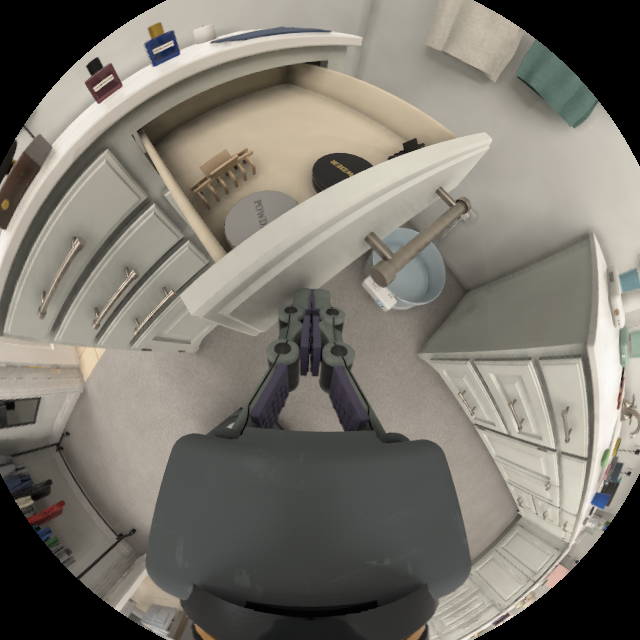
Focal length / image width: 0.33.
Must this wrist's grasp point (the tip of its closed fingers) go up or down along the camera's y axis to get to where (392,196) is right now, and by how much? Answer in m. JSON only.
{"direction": "up", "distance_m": 0.073}

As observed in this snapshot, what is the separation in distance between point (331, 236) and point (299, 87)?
1.465 ft

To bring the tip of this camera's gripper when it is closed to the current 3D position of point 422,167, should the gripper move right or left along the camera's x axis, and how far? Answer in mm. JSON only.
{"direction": "right", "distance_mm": 75}

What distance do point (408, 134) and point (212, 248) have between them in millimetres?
315

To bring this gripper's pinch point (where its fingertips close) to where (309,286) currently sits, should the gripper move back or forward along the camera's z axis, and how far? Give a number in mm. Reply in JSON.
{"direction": "forward", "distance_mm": 25}

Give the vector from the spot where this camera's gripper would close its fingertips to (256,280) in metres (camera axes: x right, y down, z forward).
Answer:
(-0.024, -0.015, -0.045)

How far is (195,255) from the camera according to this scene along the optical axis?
412 millimetres

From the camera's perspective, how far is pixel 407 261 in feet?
0.496

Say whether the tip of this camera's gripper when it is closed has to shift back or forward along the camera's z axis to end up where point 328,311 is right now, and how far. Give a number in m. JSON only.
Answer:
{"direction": "back", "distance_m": 0.019}

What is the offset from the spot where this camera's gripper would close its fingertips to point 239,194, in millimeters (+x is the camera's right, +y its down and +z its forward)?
(-80, -131, 50)

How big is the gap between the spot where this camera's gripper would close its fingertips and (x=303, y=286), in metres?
0.025

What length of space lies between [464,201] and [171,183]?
0.279 meters

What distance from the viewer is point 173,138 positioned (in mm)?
206

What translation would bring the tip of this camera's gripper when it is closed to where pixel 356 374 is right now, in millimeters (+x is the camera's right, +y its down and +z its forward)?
(176, 257, 824)

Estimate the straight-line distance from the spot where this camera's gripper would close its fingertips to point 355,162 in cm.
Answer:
17.8

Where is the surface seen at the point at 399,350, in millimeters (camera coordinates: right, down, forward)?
(390, 150, 994)

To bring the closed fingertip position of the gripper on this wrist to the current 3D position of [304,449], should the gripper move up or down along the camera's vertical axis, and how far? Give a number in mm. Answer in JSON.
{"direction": "down", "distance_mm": 36}

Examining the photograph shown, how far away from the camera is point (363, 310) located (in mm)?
1012

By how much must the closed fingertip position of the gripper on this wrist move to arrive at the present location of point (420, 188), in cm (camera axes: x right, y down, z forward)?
(8.4, -9.9, -0.8)

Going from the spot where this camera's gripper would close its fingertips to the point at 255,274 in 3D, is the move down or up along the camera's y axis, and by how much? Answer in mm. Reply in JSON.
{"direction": "up", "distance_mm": 17}
